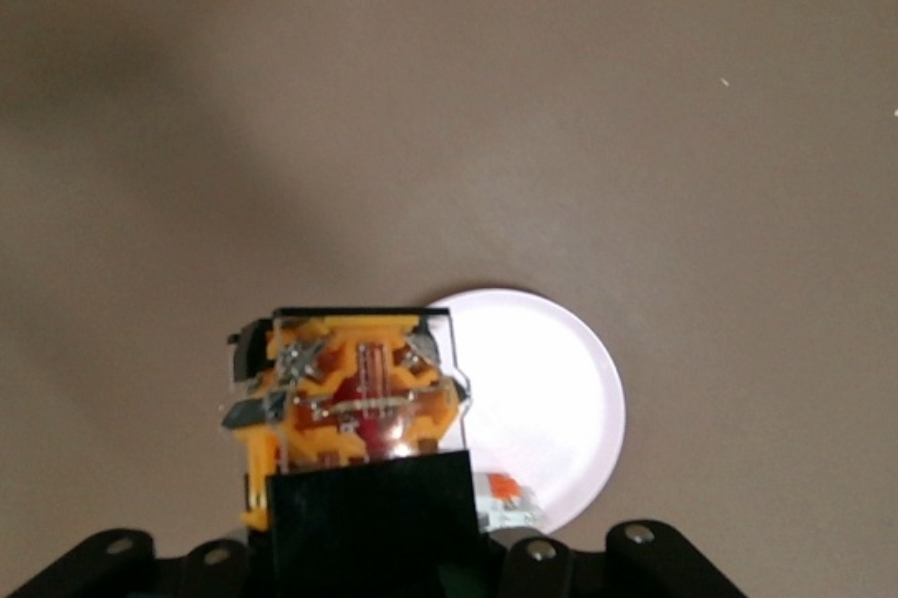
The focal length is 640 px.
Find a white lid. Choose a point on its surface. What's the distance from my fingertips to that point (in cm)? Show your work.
Where the fingertips would meet: pixel (385, 496), depth ≈ 16.4 cm
White lid: pixel (547, 416), depth ≈ 45.5 cm
Ahead = object depth − fingertip depth = 45.5 − 16.4 = 29.1 cm
Right of the fingertips ≈ 9.6 cm
Down from the fingertips ≈ 5.0 cm
Total distance = √(ahead² + right² + down²) = √(29.1² + 9.6² + 5.0²) = 31.0 cm
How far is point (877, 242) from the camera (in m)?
0.459
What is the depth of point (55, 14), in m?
0.414
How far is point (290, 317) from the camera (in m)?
0.122
